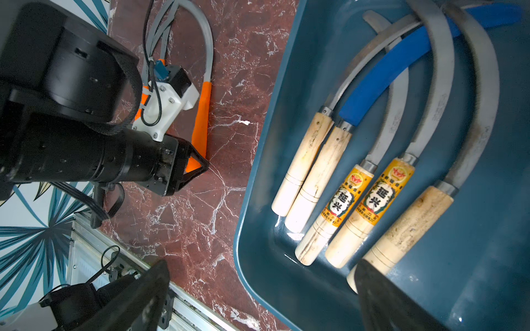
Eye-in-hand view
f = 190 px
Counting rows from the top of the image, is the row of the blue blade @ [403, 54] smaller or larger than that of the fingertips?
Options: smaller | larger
smaller
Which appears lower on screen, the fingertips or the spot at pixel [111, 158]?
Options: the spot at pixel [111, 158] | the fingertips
the fingertips
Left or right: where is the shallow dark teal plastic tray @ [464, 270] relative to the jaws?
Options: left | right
right
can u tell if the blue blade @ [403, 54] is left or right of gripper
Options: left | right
right
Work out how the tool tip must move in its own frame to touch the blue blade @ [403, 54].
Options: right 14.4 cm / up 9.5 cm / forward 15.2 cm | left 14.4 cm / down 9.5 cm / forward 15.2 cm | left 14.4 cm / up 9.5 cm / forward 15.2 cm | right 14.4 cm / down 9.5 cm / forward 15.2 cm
right 14.4 cm / up 9.5 cm / forward 15.2 cm
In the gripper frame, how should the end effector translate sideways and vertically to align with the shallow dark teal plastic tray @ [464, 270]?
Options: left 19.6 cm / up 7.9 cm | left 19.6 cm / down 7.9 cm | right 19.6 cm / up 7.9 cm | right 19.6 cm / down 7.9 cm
right 19.6 cm / down 7.9 cm
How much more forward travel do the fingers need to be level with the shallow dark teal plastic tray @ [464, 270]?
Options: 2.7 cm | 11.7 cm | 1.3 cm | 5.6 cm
5.6 cm
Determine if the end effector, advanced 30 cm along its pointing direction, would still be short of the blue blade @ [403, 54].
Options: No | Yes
No
